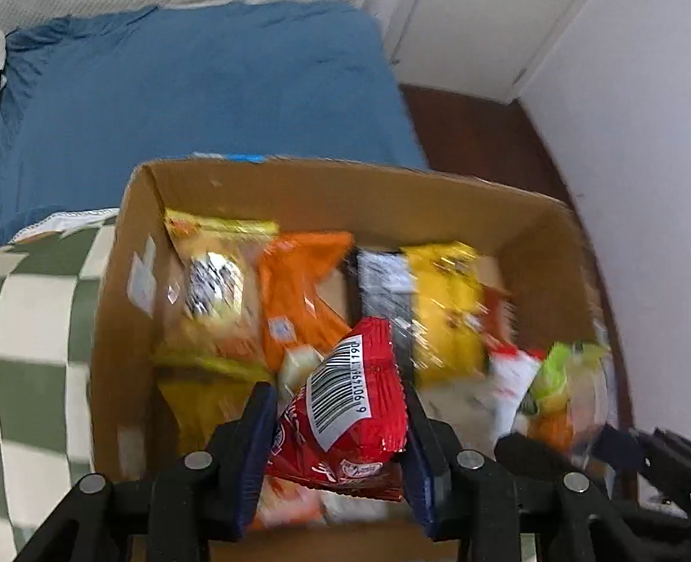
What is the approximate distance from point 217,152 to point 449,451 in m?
0.81

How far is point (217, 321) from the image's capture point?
247mm

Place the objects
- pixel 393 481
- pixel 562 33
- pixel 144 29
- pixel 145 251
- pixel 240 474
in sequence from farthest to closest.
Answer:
pixel 562 33 > pixel 144 29 > pixel 145 251 > pixel 393 481 > pixel 240 474

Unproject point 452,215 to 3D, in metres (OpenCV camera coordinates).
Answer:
(0.089, -0.055, 0.290)

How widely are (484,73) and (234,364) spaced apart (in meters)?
2.10

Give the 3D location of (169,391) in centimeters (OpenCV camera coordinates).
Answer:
(-13.0, 8.2, 23.9)

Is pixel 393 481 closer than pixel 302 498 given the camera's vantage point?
Yes

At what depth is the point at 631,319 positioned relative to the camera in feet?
4.42

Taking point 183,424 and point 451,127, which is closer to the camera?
point 183,424

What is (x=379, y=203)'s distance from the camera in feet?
0.89

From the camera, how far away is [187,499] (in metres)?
0.06

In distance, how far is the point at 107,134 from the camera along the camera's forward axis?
702 mm

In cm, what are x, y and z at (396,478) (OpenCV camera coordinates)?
(1.6, 5.9, 9.6)

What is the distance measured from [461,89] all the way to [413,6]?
67.7cm

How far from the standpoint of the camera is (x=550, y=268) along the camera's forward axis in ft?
0.95

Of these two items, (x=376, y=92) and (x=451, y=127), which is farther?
(x=451, y=127)

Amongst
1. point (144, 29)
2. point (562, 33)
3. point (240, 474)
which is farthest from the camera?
point (562, 33)

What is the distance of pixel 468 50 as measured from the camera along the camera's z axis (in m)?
1.54

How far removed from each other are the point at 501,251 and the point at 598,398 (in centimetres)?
23.4

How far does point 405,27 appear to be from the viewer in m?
1.39

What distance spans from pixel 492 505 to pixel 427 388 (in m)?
0.21

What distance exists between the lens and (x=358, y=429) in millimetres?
89

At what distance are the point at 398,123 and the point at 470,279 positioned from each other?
0.76 metres
